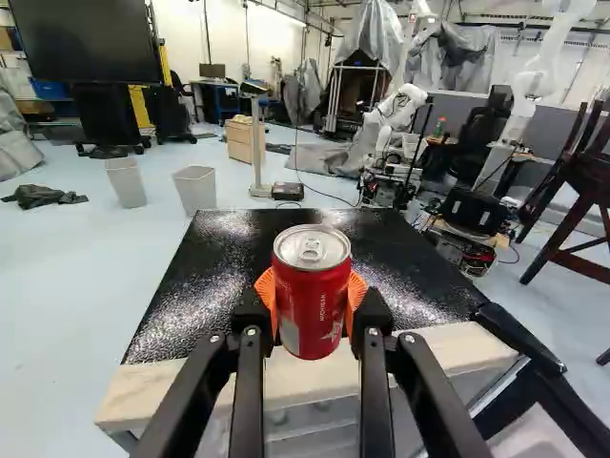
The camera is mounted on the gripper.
### What's the z-distance of pixel (332, 173) from the camera? In meters, please. No need to be exact.
3.3

### What depth would a depth sensor at the camera report for pixel (203, 35)? In meters, please. No need to be exact.
5.3

### Is the distance from the camera to pixel (481, 130) greater than the distance to pixel (119, 43)? True or false?
False

### What distance is pixel (71, 57) from the camera at? In meters, please. No need to be exact.
2.5

### Which is at a greater distance from the camera, pixel (484, 57) or pixel (282, 84)?
pixel (282, 84)

### Please estimate how far pixel (332, 173) lies from pixel (71, 57). In meters, please. No need to be exact.
3.4

### What is the distance between pixel (481, 130) and pixel (203, 35), measured point to point? In meters, please. No need to be exact.
6.6

